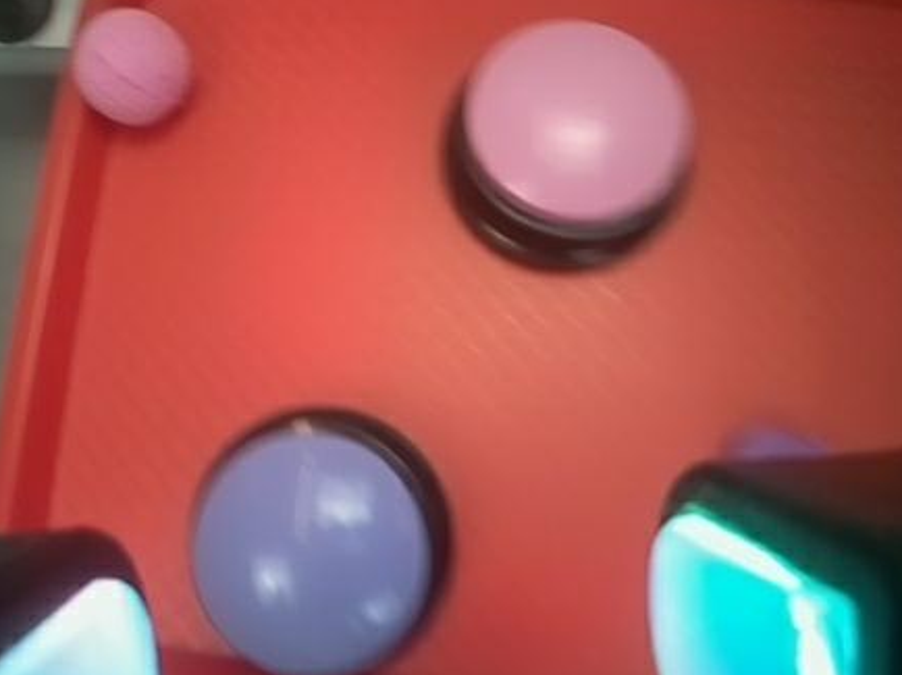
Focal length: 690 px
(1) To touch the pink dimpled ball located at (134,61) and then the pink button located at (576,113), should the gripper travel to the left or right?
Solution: right
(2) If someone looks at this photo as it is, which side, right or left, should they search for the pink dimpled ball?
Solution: left
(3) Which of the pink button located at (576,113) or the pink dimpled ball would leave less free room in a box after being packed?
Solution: the pink button
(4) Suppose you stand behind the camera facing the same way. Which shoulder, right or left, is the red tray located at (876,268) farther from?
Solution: left
